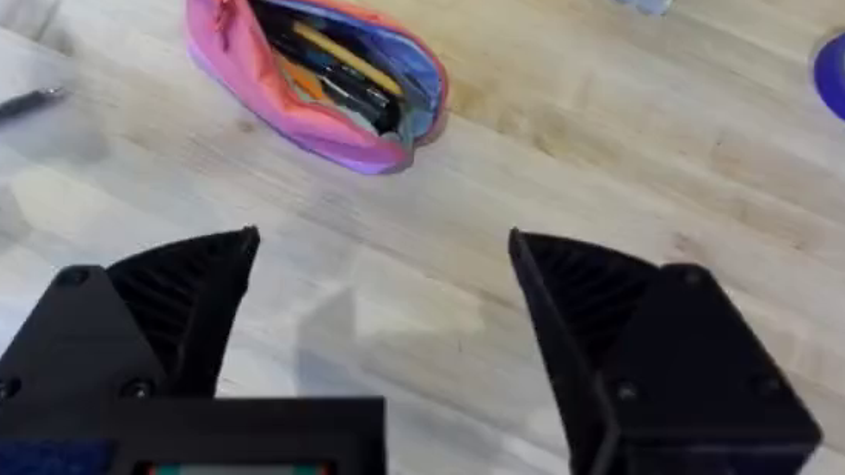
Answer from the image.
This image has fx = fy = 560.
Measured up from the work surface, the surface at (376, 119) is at 2.4 centimeters.
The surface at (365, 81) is 2.6 centimeters above the work surface.
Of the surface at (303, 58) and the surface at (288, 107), the surface at (303, 58) is lower.
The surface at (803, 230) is 0.0 centimeters above the work surface.
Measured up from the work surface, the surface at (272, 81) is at 7.4 centimeters.
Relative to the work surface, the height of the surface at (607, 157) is 0.0 centimeters.
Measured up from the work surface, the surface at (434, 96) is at 6.0 centimeters.
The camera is 45.7 centimeters above the work surface.
